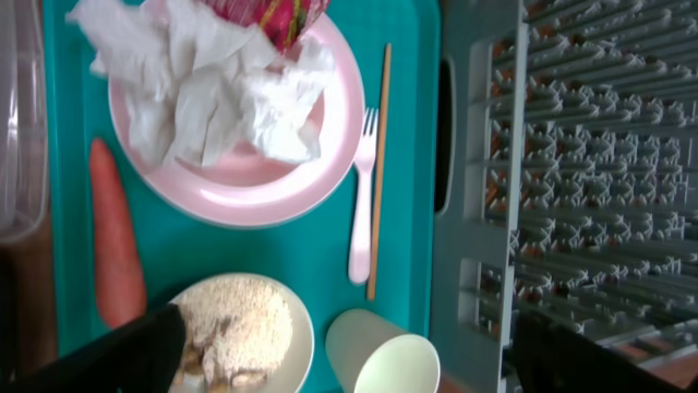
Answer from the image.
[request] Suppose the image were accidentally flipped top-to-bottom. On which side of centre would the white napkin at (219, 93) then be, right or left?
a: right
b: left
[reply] b
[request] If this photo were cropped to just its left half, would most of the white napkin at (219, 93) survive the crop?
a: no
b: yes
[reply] b
